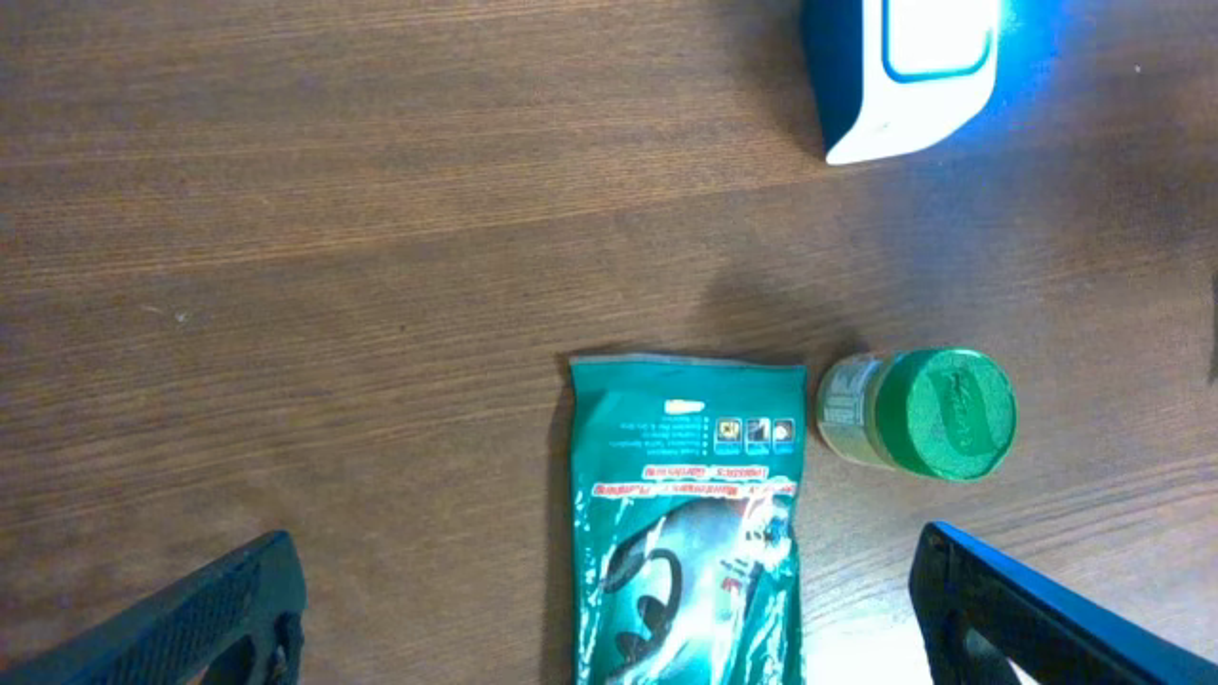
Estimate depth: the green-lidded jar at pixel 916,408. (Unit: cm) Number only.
30.0
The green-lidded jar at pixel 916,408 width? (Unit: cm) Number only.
6.1
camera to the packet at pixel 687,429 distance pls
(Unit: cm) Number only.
34.0
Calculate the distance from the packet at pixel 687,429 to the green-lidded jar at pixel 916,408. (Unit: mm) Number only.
115
